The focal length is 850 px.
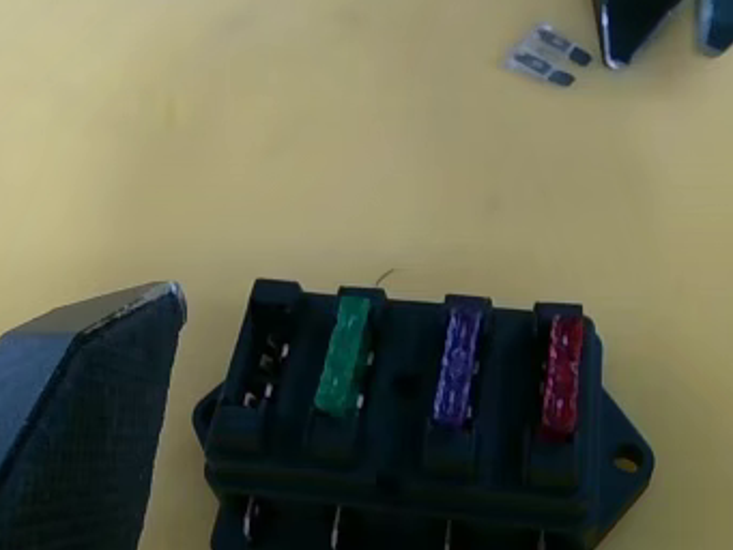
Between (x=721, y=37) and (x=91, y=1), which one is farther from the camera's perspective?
(x=91, y=1)

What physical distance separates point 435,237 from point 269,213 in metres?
0.04

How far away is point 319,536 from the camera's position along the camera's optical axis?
0.14 m

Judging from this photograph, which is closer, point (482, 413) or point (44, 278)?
point (482, 413)

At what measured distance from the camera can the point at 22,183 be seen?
206 millimetres

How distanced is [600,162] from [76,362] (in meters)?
0.15

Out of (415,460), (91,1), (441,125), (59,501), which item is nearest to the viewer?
(59,501)

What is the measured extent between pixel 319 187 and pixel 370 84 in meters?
0.04

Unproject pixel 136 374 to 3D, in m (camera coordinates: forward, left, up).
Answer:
(0.090, 0.024, -0.010)

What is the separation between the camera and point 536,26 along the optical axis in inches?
8.61

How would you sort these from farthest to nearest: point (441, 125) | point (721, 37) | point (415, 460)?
point (441, 125)
point (721, 37)
point (415, 460)

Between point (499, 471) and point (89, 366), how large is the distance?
68 mm

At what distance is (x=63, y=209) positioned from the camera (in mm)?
201

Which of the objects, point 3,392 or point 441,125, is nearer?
point 3,392

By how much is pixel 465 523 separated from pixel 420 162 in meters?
0.09

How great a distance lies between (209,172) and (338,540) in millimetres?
98

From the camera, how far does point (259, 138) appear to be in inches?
8.15

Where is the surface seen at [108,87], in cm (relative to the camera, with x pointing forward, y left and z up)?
(22.2, 6.8, 4.9)

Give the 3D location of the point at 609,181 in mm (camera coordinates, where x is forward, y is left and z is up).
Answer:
(190, -55, 21)

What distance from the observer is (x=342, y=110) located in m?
0.21

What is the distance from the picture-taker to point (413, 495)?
12.6 centimetres

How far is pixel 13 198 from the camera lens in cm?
20.4

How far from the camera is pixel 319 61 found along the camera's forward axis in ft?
0.72
